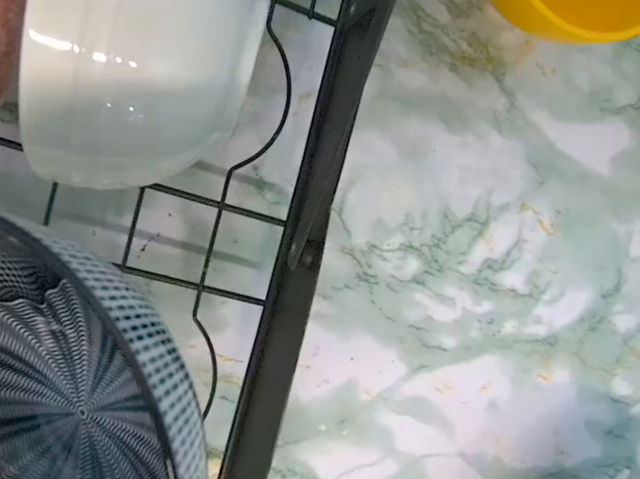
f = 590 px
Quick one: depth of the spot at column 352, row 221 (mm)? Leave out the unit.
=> 316
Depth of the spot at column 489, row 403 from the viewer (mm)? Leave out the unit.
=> 350
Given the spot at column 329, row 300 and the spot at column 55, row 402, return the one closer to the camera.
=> spot at column 55, row 402
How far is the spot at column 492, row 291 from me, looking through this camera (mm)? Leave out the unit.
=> 348
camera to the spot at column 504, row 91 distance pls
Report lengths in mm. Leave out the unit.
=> 348
